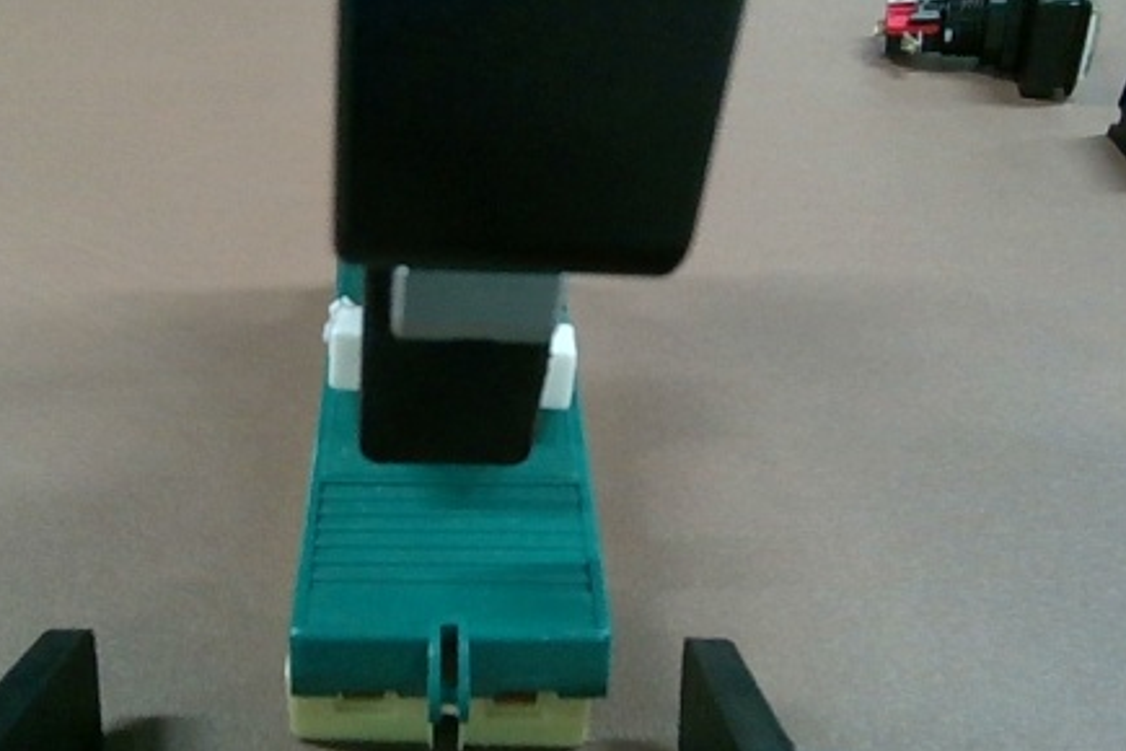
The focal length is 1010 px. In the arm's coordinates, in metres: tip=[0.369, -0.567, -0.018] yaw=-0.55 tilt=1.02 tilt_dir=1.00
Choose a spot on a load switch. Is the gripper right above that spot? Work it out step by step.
Load switch: at (449, 576)
Going straight down, the gripper lands at: (390, 696)
Error right in the image ≈ 0.009 m
Error up in the image ≈ -0.006 m, after correcting for the viewing angle (in raw pixels, the point is above the landing spot)
Image right, in the arm's axes = (cos(yaw), sin(yaw)) = (cos(-0.55), sin(-0.55)) = (0.853, -0.523)
Image up, in the arm's axes = (-sin(yaw), cos(yaw)) = (0.523, 0.853)
Move = error right × image right + error up × image up = 0.009 × (0.853, -0.523) + (-0.006) × (0.523, 0.853) = (0.005, -0.010) m
New position = tip + move = (0.369, -0.567) + (0.005, -0.010) = (0.374, -0.577) m
Distance to move = √(0.005² + (-0.010)²) = 0.011 m
Lined up (within 0.02 m)? 0.011 < 0.02, so yes
